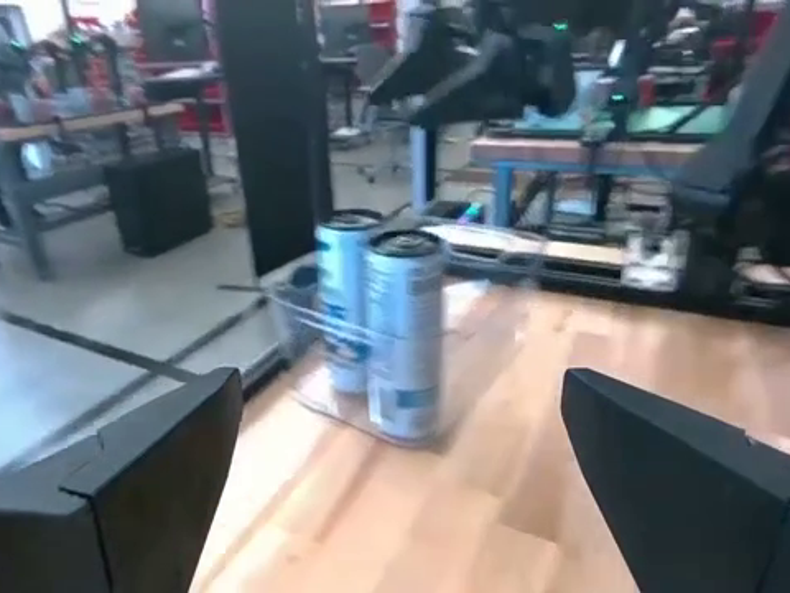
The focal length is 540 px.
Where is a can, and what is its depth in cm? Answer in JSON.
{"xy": [407, 252], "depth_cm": 36.4}
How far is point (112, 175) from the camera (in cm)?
324.2
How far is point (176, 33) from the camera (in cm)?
389.1
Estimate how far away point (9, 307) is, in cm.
280.5
